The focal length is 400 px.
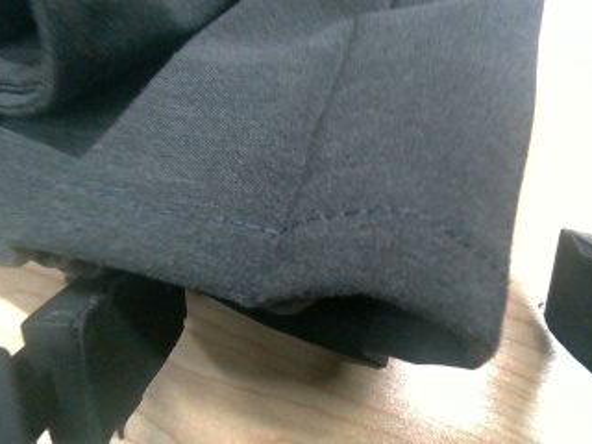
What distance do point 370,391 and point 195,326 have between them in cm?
5.0

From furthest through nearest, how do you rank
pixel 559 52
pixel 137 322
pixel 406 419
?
pixel 559 52 > pixel 406 419 > pixel 137 322

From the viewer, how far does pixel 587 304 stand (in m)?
0.075

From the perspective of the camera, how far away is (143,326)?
0.251 feet

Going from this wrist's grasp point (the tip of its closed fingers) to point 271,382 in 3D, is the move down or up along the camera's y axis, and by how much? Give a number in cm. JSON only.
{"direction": "down", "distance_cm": 3.6}

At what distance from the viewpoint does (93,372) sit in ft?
0.207

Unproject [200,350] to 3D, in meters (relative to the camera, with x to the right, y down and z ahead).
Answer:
(-0.026, 0.035, 0.113)

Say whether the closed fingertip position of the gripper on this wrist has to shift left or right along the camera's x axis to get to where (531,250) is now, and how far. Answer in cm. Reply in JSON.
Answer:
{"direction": "right", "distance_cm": 5.4}

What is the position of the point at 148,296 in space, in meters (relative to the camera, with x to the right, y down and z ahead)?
(-0.027, 0.014, 0.078)

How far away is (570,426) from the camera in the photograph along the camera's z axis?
0.097m

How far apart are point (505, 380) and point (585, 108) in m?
0.101

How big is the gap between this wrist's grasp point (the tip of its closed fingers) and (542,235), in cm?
5.9

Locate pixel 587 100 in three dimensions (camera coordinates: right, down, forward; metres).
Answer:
(0.105, -0.044, 0.136)

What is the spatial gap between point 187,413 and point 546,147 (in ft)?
0.455

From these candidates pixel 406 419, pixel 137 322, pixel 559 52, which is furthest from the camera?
pixel 559 52

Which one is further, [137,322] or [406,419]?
[406,419]

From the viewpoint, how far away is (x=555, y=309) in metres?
0.084

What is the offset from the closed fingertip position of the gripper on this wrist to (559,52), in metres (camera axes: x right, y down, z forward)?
(0.083, -0.071, 0.034)

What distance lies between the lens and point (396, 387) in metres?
0.105

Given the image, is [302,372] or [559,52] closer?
[302,372]

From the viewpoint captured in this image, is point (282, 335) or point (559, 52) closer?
point (282, 335)

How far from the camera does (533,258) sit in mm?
116

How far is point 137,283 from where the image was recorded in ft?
0.245

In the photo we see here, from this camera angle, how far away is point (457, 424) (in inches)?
3.93

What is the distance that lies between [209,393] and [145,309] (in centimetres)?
4.3

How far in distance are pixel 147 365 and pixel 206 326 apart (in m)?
0.032
